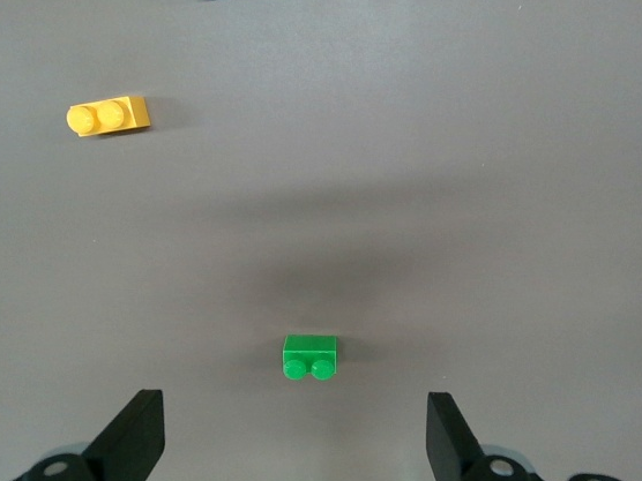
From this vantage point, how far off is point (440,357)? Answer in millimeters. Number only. 561
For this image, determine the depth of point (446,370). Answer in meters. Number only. 0.567
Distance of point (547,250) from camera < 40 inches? yep
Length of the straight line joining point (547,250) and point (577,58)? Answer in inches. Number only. 8.2
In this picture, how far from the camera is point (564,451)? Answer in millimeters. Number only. 605
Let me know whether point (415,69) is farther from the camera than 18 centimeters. yep
